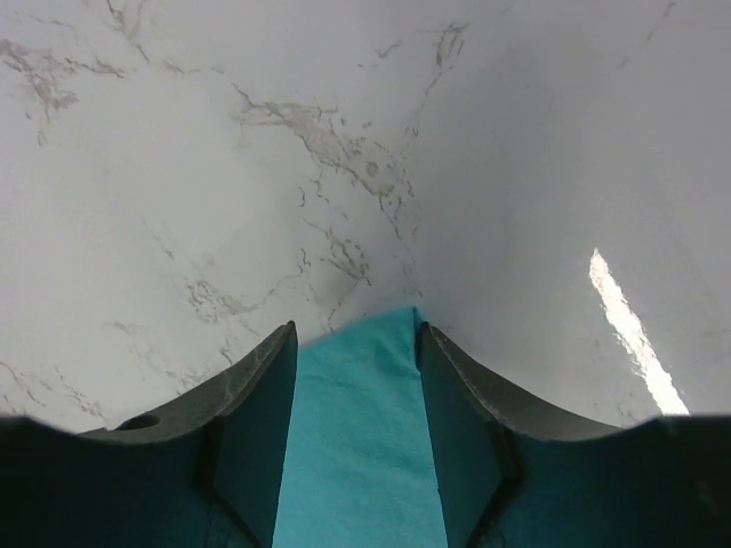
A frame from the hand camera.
closer to camera (the spot at pixel [356, 79] vs the spot at pixel [162, 312]) - the spot at pixel [356, 79]
Euclidean distance the spot at pixel [162, 312] to the spot at pixel [356, 79] - 0.128m
the spot at pixel [723, 178] camera distance - 0.115m
camera distance difference the spot at pixel [466, 155] vs the spot at pixel [447, 370] - 0.032m
the spot at pixel [186, 248] distance from viewpoint - 0.183m
dist the spot at pixel [447, 370] to the spot at pixel [466, 155] - 0.068m
camera-to-spot at pixel [553, 239] distance - 0.133m
